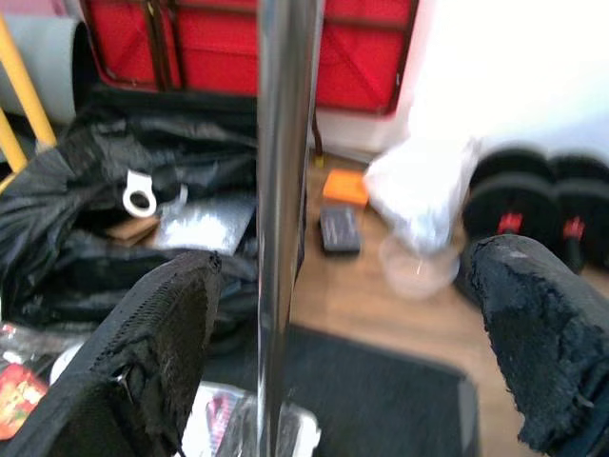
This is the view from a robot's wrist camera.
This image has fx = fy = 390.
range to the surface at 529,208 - 839 millimetres
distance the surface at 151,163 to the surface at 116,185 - 98 millimetres
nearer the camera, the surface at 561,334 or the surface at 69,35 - the surface at 561,334
